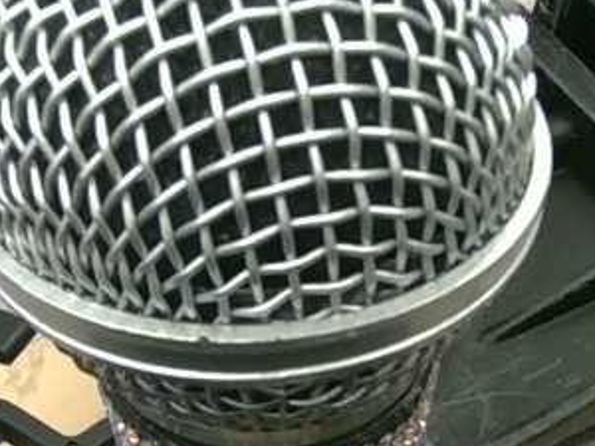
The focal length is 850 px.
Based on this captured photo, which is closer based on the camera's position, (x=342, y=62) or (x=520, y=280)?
(x=342, y=62)

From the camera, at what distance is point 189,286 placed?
6.4 cm

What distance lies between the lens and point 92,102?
6.3 centimetres

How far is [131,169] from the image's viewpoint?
2.46 inches

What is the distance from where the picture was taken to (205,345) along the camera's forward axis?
0.213ft

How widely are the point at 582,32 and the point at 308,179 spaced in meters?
0.162

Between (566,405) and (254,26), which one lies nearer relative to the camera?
(254,26)

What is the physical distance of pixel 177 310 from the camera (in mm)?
66

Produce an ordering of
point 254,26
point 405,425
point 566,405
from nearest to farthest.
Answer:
1. point 254,26
2. point 405,425
3. point 566,405

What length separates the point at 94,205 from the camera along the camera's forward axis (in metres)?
0.064

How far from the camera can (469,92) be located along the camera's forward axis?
6.5 centimetres

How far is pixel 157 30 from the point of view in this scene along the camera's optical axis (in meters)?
0.062

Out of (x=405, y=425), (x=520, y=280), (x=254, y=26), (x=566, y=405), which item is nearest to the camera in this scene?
(x=254, y=26)

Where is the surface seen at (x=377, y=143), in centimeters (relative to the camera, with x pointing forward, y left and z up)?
(6.3, -0.6, 0.6)

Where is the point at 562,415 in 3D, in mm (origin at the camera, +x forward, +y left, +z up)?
(153, -49, -36)

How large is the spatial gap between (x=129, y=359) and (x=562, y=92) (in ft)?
0.493

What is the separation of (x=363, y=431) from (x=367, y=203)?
2.8cm

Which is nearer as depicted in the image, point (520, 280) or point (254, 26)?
point (254, 26)

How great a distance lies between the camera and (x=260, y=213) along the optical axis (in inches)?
2.45

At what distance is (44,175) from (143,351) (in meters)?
0.015

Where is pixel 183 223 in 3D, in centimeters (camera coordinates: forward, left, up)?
(6.3, 0.8, 0.0)
